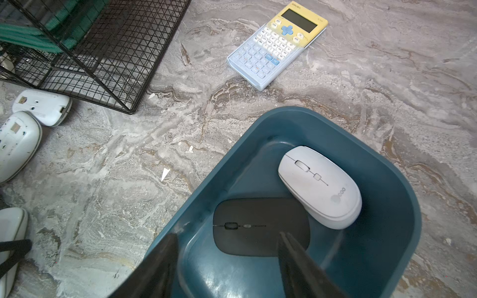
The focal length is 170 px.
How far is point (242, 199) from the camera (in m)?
0.20
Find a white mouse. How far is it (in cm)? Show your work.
Pixel: (317, 181)
Edges: (303, 204), (339, 167)
Span in the image = sqrt((339 - 303)^2 + (204 - 167)^2) = 52 px
Actual span: about 6.0 cm
Distance = focal length * actual span / span in the image = 170 * 6.0 / 52 = 19.6 cm
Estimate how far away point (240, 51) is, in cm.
27.3
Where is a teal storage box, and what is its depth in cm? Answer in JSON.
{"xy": [363, 255], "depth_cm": 16.4}
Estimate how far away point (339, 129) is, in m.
0.17
